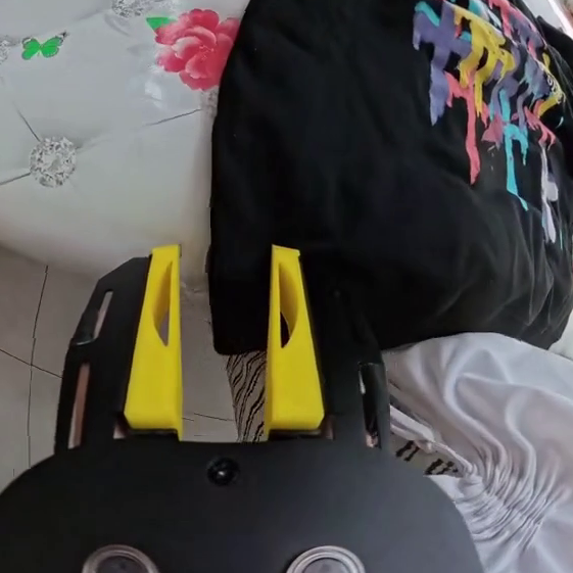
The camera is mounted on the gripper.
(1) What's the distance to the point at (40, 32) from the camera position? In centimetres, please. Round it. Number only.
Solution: 11
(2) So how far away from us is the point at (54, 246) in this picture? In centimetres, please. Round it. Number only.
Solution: 17
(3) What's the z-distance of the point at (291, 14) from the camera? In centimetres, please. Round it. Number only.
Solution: 18
